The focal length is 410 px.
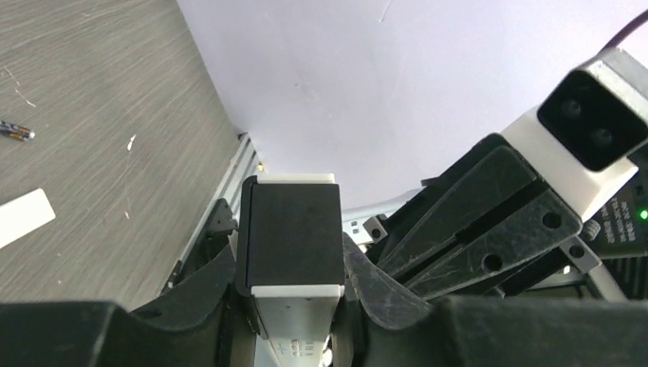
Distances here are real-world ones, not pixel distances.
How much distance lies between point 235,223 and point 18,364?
0.64m

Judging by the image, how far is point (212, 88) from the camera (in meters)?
0.71

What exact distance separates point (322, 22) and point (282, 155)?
0.27 metres

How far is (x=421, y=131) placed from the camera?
2.587 ft

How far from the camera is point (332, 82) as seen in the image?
744 mm

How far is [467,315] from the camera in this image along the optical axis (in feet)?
0.11

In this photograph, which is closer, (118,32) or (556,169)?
(556,169)

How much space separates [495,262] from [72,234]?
0.35 metres

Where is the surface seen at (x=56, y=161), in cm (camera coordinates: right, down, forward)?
(-24.5, -2.0, 35.9)

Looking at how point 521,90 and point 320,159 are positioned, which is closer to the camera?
point 521,90

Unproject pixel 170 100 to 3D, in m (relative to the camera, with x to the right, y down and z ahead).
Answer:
(-0.219, -0.119, 0.571)

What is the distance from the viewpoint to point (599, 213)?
245mm

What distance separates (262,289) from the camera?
8.4 centimetres

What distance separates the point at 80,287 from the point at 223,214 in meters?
0.29

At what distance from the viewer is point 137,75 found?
0.51m

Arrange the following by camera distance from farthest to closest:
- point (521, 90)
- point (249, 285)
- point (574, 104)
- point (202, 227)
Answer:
1. point (521, 90)
2. point (202, 227)
3. point (574, 104)
4. point (249, 285)

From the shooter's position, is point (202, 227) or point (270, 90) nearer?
point (202, 227)

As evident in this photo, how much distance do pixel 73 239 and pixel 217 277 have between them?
33.8 cm

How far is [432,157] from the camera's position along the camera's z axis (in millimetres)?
817

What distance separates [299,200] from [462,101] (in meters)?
0.72

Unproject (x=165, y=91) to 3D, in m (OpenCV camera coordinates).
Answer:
(-0.224, -0.130, 0.565)

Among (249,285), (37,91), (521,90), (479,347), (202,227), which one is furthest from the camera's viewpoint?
(521,90)

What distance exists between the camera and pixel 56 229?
1.128 ft
